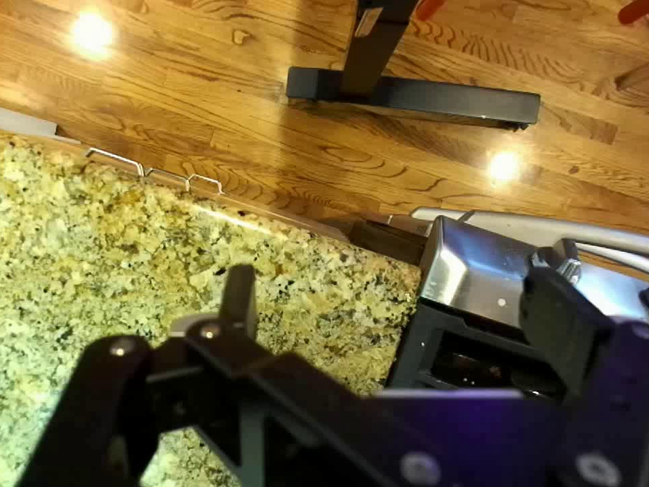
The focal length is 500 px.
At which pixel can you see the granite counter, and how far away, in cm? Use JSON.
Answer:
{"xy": [65, 270], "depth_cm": 50.4}

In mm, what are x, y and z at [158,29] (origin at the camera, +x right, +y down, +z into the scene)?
(-463, -596, 1361)

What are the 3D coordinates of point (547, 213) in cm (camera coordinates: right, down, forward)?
(63.2, -8.5, 144.5)

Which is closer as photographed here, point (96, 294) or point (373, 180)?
point (96, 294)

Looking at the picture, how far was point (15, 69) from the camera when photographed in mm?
1358

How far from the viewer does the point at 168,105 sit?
1380 mm

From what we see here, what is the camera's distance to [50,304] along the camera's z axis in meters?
0.506

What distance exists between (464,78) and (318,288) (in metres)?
1.091

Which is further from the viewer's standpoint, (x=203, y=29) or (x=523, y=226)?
(x=203, y=29)

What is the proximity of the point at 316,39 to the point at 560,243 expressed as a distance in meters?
1.062

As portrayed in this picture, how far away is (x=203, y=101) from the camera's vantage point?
4.535ft

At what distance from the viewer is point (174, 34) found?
1363 millimetres

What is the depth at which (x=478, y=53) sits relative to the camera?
1394mm

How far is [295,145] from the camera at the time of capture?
4.595 ft

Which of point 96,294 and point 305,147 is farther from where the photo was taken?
point 305,147

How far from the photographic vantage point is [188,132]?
4.557 feet

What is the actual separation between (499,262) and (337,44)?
104.5cm

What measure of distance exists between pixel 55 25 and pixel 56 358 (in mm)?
1206
